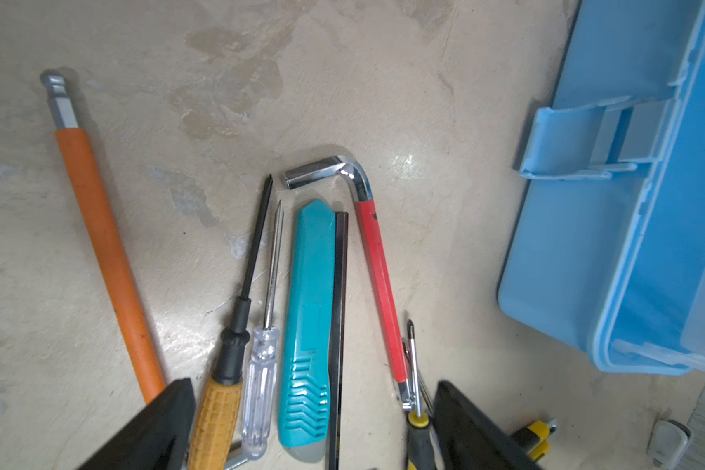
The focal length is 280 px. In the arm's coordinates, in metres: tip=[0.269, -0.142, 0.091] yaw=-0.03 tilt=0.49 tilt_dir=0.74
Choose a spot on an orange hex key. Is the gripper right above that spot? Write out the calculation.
Orange hex key: at (102, 223)
Going straight down, the gripper lands at: (264, 318)
Gap right in the image ≈ -0.073 m
Gap up in the image ≈ 0.054 m
Image right, in the arm's axes = (cos(yaw), sin(yaw)) = (cos(-0.03), sin(-0.03)) = (1.000, -0.030)
Image up, in the arm's axes = (-sin(yaw), cos(yaw)) = (0.030, 1.000)
Move = gap right · image right + gap up · image up = -0.073 · (1.000, -0.030) + 0.054 · (0.030, 1.000) = (-0.071, 0.056) m
Goal = tip + move = (0.269, -0.142) + (-0.071, 0.056) = (0.198, -0.086) m
Distance to move = √((-0.071)² + 0.056²) = 0.090 m
Lined up (within 0.02 m)? 0.090 ≥ 0.02, so no
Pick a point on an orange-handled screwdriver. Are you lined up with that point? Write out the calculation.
Orange-handled screwdriver: at (218, 424)
Going straight down, the gripper lands at: (264, 318)
Gap right in the image ≈ -0.029 m
Gap up in the image ≈ -0.047 m
Image right, in the arm's axes = (cos(yaw), sin(yaw)) = (cos(-0.03), sin(-0.03)) = (1.000, -0.030)
Image up, in the arm's axes = (-sin(yaw), cos(yaw)) = (0.030, 1.000)
Move = gap right · image right + gap up · image up = -0.029 · (1.000, -0.030) + (-0.047) · (0.030, 1.000) = (-0.030, -0.046) m
Goal = tip + move = (0.269, -0.142) + (-0.030, -0.046) = (0.239, -0.188) m
Distance to move = √((-0.030)² + (-0.046)²) = 0.055 m
Lined up (within 0.02 m)? 0.055 ≥ 0.02, so no
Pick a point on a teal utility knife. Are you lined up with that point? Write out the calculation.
Teal utility knife: at (310, 321)
Going straight down, the gripper lands at: (264, 318)
Gap right in the image ≈ 0.026 m
Gap up in the image ≈ -0.003 m
Image right, in the arm's axes = (cos(yaw), sin(yaw)) = (cos(-0.03), sin(-0.03)) = (1.000, -0.030)
Image up, in the arm's axes = (-sin(yaw), cos(yaw)) = (0.030, 1.000)
Move = gap right · image right + gap up · image up = 0.026 · (1.000, -0.030) + (-0.003) · (0.030, 1.000) = (0.026, -0.004) m
Goal = tip + move = (0.269, -0.142) + (0.026, -0.004) = (0.295, -0.146) m
Distance to move = √(0.026² + (-0.004)²) = 0.026 m
Lined up (within 0.02 m)? 0.026 ≥ 0.02, so no
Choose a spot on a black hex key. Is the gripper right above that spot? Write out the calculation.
Black hex key: at (340, 321)
Going straight down, the gripper lands at: (264, 318)
Gap right in the image ≈ 0.048 m
Gap up in the image ≈ -0.008 m
Image right, in the arm's axes = (cos(yaw), sin(yaw)) = (cos(-0.03), sin(-0.03)) = (1.000, -0.030)
Image up, in the arm's axes = (-sin(yaw), cos(yaw)) = (0.030, 1.000)
Move = gap right · image right + gap up · image up = 0.048 · (1.000, -0.030) + (-0.008) · (0.030, 1.000) = (0.048, -0.009) m
Goal = tip + move = (0.269, -0.142) + (0.048, -0.009) = (0.317, -0.151) m
Distance to move = √(0.048² + (-0.009)²) = 0.049 m
Lined up (within 0.02 m)? 0.049 ≥ 0.02, so no
